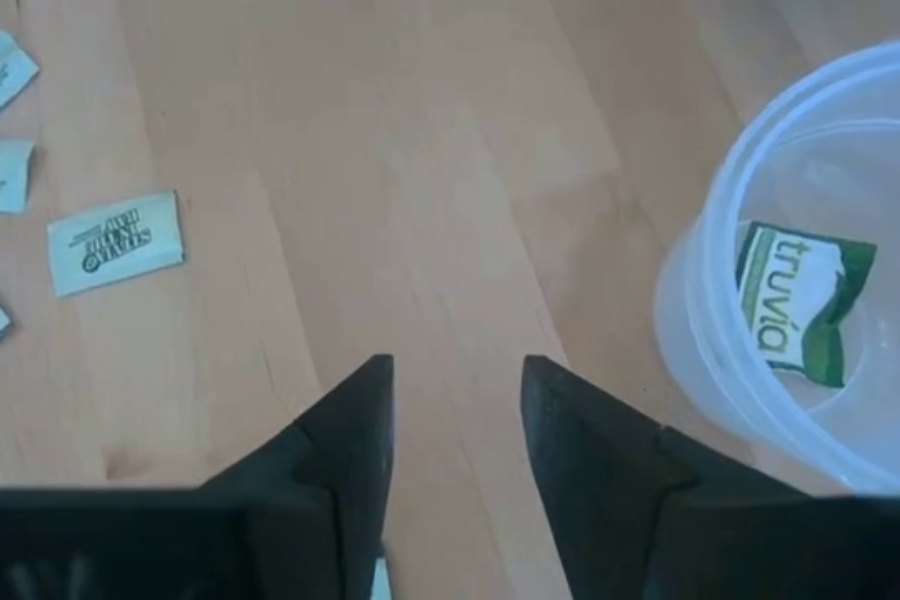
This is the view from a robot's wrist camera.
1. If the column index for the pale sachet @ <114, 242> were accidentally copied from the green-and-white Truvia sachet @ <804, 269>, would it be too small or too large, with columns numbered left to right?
Too large
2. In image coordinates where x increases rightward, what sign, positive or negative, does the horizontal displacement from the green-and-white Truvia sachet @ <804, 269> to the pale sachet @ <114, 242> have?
Negative
